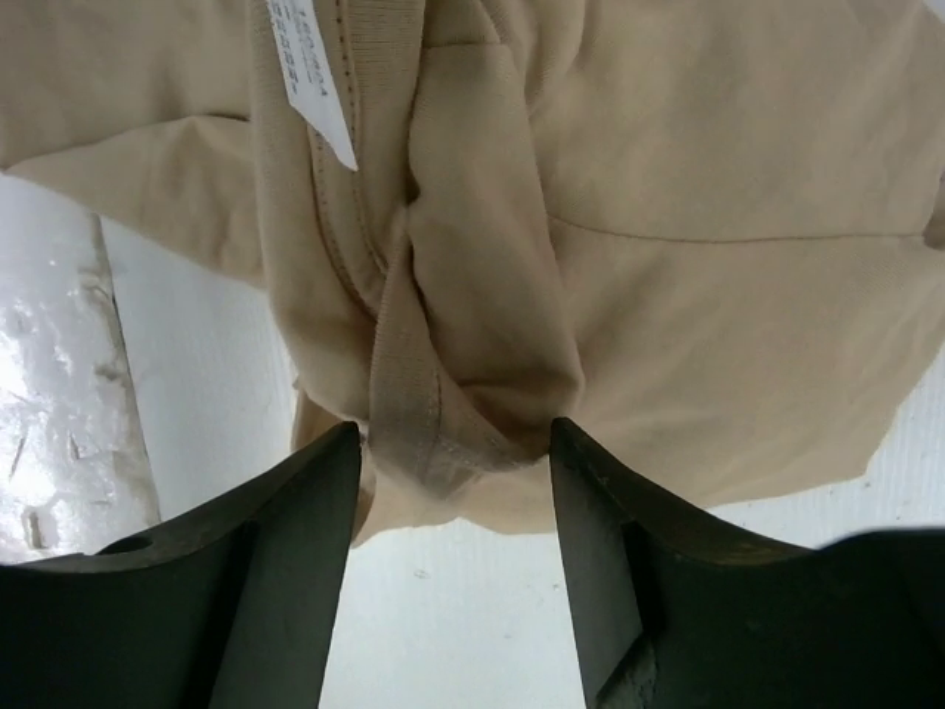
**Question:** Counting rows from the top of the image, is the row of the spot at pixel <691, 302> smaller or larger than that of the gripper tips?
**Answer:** The row number is smaller for the spot at pixel <691, 302>.

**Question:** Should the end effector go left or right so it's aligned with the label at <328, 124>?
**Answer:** The lateral correction needed for the label at <328, 124> is to the left.

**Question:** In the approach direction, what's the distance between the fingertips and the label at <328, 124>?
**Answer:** The fingertips would draw level with the label at <328, 124> after a forward move of 2.9 centimetres.

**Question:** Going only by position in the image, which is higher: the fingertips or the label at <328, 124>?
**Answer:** In the image, the label at <328, 124> appears higher than the fingertips.

